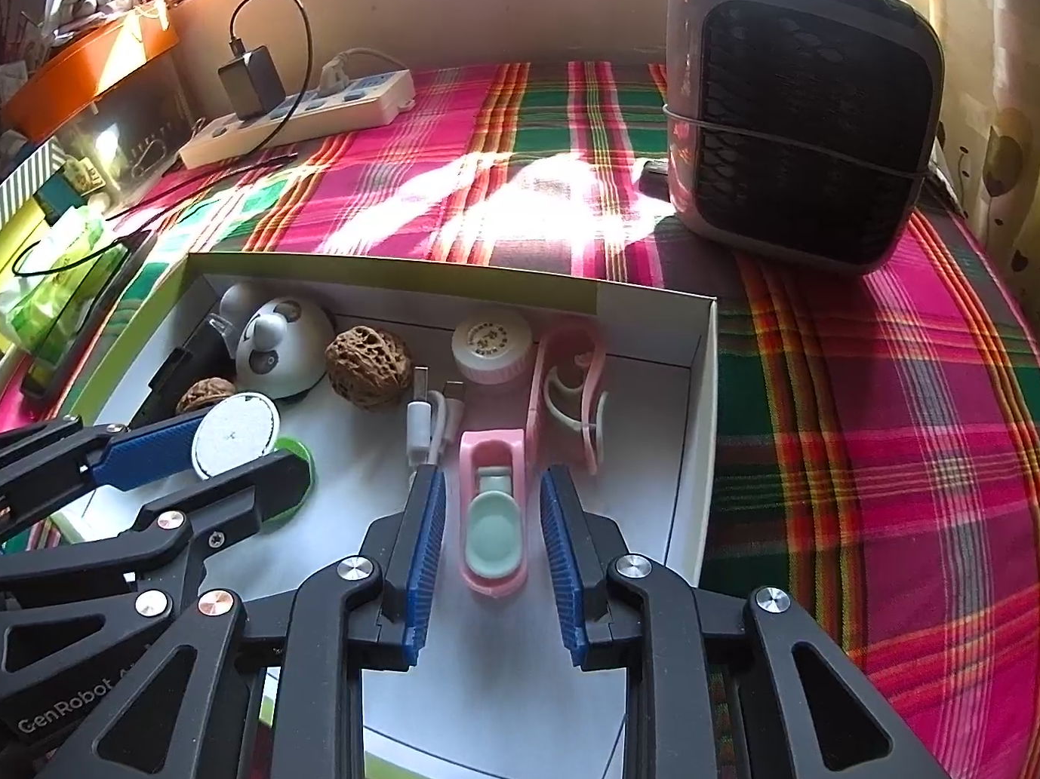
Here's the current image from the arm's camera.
[request] Give me the width of the pink clip at 493,546, please. No need to be exact.
[reply] 16 millimeters
[request] What's the distance from my viewpoint to the space heater at 803,79? No need to be exact.
[reply] 111 millimeters
[request] From where this photo was taken, how far away is the box at 493,733? No need to be exact.
[reply] 95 millimeters
